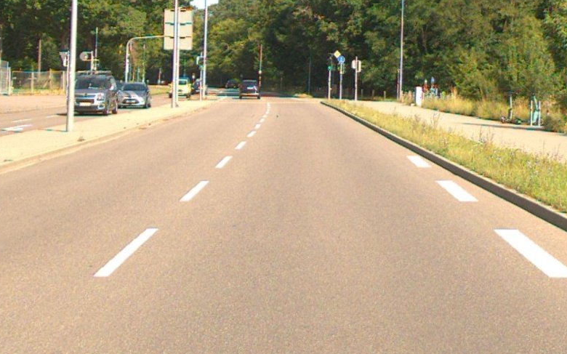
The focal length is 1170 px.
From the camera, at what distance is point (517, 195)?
1508cm

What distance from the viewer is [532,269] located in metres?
9.74

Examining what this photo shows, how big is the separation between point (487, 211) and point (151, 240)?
14.2 feet

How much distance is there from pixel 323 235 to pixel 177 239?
58.1 inches

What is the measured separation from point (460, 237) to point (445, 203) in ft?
10.5

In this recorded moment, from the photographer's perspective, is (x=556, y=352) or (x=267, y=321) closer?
(x=556, y=352)

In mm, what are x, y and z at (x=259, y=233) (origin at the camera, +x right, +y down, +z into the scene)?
(-240, 549, 12125)

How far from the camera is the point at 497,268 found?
967cm

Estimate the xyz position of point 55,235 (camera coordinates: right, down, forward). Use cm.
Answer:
(-235, 57, 1235)

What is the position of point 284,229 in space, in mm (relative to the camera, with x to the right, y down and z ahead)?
(13, 517, 12406)

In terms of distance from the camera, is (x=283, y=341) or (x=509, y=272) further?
(x=509, y=272)

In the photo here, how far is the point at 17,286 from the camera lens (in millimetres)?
9185

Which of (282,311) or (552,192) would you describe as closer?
(282,311)

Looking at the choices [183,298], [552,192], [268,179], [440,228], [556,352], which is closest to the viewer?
[556,352]

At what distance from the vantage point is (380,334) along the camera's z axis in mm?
7207

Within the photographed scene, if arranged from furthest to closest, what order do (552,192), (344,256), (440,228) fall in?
1. (552,192)
2. (440,228)
3. (344,256)

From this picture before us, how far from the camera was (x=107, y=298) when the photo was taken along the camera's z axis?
8498 millimetres

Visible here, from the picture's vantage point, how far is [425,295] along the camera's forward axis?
337 inches

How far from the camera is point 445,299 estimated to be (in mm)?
8390

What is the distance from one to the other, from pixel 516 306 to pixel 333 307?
4.15 feet

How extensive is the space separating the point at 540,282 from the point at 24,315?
12.7ft

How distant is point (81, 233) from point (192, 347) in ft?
18.3

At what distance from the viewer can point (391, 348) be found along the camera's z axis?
6.76 m
